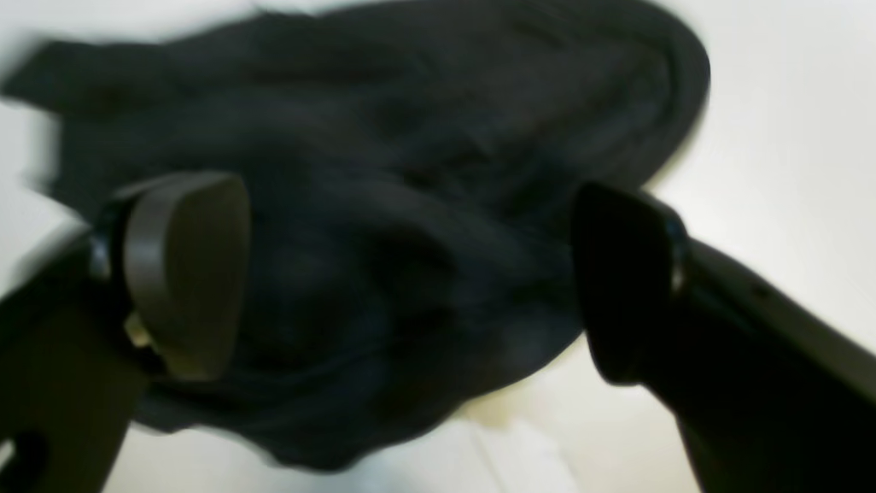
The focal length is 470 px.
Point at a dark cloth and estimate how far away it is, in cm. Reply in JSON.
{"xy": [417, 118], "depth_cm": 19.3}
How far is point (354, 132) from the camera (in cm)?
20.1
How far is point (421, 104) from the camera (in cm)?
19.2
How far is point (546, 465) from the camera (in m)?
0.223
